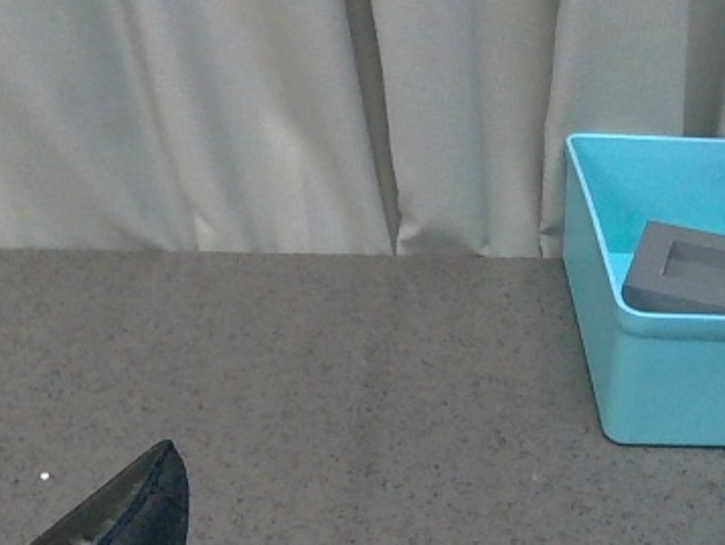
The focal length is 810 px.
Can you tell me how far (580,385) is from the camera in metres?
0.517

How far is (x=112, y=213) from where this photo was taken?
658mm

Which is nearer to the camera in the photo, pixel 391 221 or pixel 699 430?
pixel 699 430

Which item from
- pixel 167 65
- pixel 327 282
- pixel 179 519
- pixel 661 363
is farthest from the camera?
pixel 327 282

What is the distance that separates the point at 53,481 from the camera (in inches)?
18.17

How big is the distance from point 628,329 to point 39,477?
1.101ft

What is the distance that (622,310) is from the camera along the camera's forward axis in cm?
41.3

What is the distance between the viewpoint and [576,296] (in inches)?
22.80

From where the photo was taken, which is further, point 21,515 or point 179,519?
point 21,515

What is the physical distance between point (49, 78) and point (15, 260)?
15.4 cm

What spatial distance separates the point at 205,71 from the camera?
23.63 inches

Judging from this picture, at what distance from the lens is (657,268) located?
0.474m

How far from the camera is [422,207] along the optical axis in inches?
24.58

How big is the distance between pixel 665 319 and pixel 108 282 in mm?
421

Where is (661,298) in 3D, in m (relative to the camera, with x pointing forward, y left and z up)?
(0.452, -0.172, -0.015)

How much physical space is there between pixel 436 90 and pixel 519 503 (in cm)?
29.0

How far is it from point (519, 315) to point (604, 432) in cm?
13.3

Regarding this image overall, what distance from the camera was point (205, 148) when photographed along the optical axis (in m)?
0.627

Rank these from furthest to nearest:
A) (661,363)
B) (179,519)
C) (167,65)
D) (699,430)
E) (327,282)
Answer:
(327,282) → (167,65) → (699,430) → (661,363) → (179,519)

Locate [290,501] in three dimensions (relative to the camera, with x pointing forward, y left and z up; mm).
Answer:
(442, 39, -125)

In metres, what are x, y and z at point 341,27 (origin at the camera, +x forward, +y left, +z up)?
(0.568, 0.013, 0.168)

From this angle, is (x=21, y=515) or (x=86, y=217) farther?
(x=86, y=217)

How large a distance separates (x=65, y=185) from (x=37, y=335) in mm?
129
